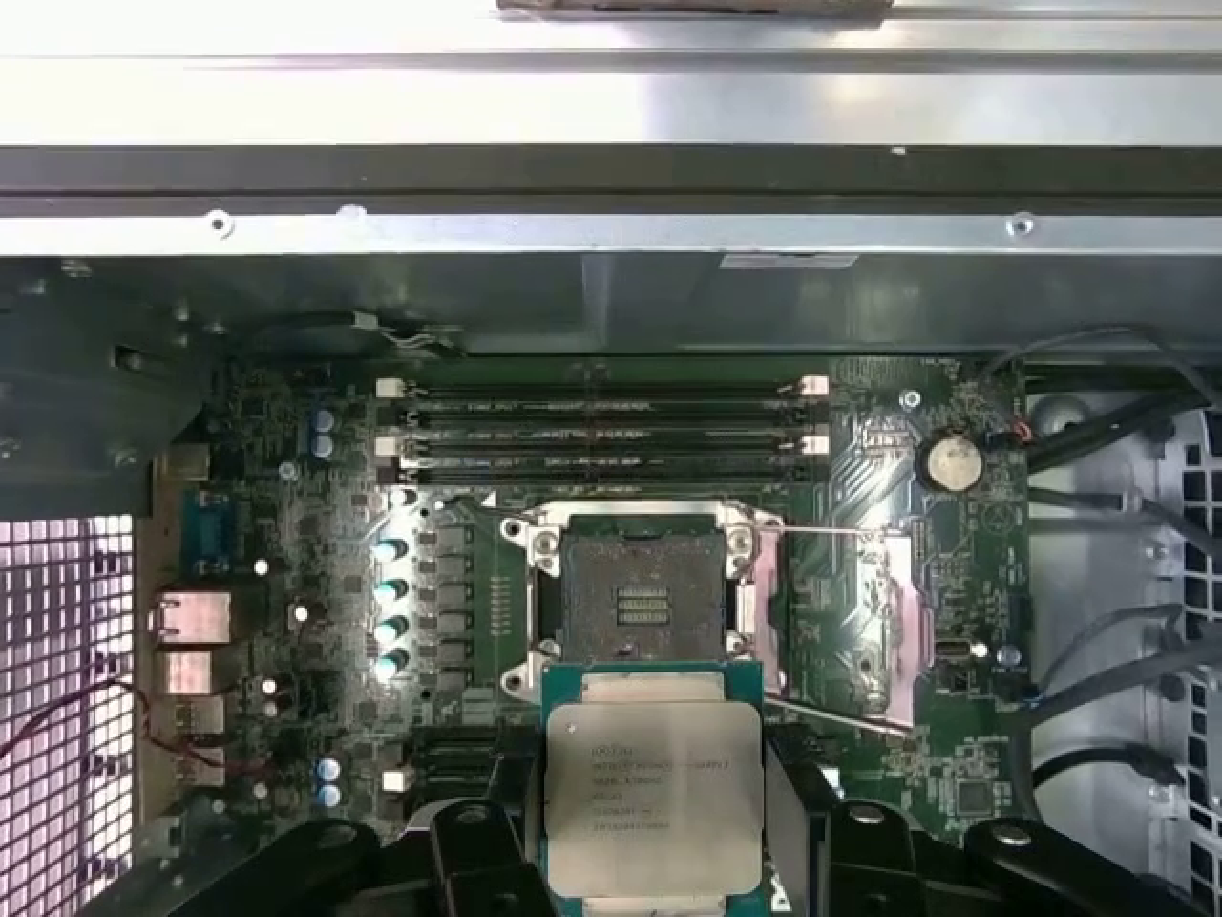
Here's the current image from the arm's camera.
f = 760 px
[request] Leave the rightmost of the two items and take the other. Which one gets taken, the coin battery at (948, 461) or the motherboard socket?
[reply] the motherboard socket
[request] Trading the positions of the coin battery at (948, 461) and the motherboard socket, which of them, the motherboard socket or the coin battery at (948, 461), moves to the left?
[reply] the coin battery
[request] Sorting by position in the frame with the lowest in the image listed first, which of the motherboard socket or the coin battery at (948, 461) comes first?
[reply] the motherboard socket
